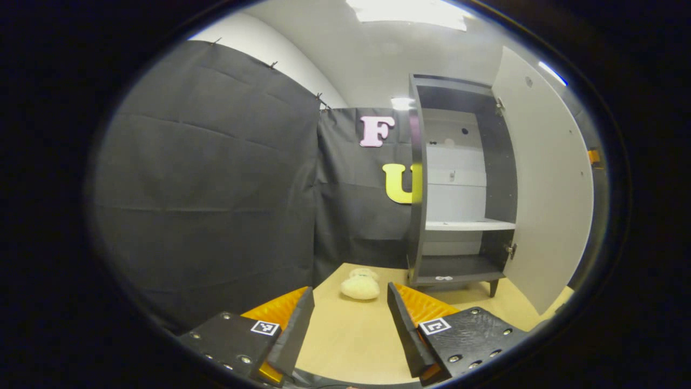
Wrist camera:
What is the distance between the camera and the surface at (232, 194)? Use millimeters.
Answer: 667 mm
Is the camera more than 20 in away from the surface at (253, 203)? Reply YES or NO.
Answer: YES
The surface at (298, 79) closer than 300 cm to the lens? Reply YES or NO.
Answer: YES
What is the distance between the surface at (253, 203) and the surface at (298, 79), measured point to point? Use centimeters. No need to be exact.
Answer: 184 cm
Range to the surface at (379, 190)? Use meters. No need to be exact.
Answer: 1.14 m
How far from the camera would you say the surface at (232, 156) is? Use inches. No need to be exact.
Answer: 26 in
